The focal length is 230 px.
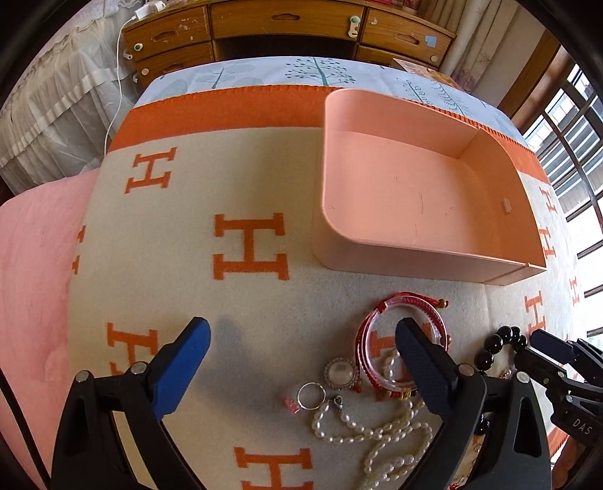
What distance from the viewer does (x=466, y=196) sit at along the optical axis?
15.6 cm

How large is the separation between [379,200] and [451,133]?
0.11 m

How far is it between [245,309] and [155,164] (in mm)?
138

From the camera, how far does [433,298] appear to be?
5.01 inches

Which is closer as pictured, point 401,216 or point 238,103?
point 401,216

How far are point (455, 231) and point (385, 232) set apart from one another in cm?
6.2

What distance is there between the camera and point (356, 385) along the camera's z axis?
0.357 feet

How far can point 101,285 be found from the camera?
11.5cm

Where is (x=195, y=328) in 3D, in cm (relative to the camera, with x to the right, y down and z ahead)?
(-4.7, 3.3, 9.3)

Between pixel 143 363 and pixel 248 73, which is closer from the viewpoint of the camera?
pixel 143 363

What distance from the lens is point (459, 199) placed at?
0.506 feet

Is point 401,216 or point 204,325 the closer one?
point 204,325

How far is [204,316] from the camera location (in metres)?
0.12

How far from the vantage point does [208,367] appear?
0.11m

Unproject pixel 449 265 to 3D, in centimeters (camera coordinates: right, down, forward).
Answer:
(8.1, 0.5, 10.7)

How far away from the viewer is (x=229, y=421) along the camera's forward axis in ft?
0.32

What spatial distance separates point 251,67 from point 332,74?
99 mm
